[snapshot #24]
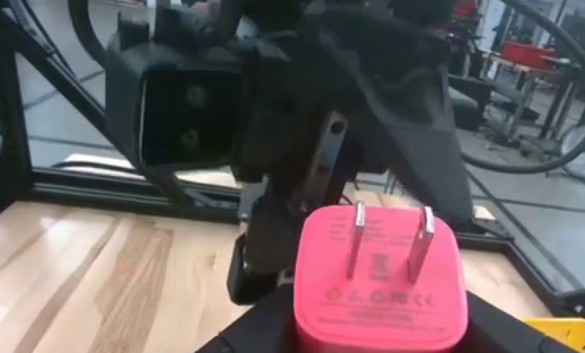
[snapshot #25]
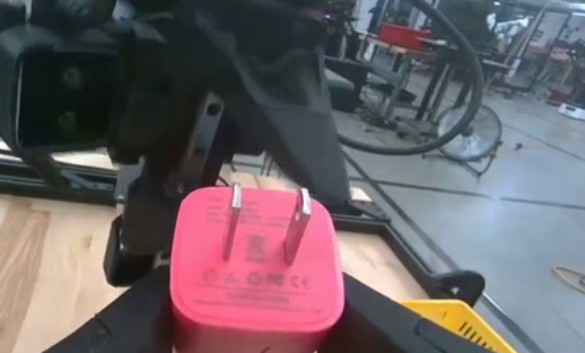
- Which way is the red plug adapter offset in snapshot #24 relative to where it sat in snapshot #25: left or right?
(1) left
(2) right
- 2
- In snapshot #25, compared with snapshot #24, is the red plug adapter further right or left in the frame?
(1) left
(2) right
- 1
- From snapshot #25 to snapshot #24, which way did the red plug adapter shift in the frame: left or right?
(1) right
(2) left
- 1
